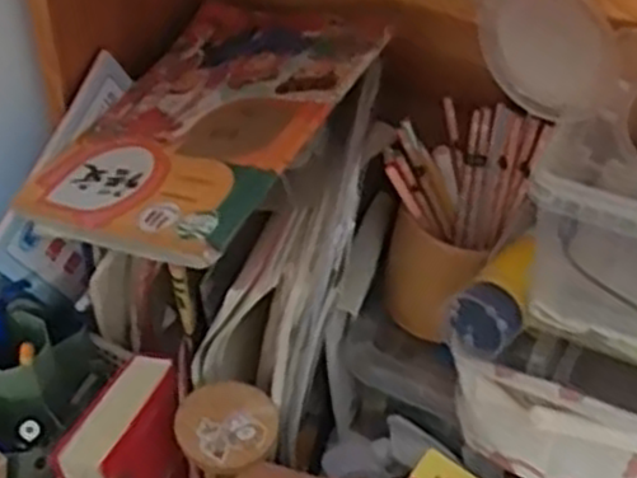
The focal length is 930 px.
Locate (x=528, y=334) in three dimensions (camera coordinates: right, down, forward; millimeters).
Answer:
(142, 65, 633)

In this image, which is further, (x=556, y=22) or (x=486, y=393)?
(x=486, y=393)

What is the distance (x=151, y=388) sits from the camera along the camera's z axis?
0.671 meters

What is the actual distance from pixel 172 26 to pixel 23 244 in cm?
22.0

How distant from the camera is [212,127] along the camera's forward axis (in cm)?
65.6

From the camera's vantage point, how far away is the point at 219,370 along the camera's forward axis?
27.42 inches

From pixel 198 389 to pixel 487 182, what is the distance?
0.270 meters

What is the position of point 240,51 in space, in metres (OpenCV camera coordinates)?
(-0.060, -0.145, 0.716)

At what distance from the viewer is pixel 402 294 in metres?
0.733

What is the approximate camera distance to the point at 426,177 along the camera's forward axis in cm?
71.0

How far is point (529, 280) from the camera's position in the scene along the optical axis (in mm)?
590

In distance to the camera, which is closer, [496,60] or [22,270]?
[496,60]

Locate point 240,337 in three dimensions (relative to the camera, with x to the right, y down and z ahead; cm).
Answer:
(-5.7, 7.3, 68.1)

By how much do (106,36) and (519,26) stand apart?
1.048 feet

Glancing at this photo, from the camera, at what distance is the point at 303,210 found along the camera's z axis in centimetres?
65.3

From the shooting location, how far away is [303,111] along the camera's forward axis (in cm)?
62.2

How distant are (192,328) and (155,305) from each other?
0.273 feet

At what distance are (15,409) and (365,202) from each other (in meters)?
0.332

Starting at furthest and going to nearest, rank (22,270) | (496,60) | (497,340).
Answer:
(22,270), (497,340), (496,60)

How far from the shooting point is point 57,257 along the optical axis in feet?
2.323

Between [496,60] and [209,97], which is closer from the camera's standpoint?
[496,60]

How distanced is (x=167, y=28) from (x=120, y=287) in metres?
0.216

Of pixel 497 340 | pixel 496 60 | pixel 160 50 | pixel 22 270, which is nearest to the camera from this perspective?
pixel 496 60
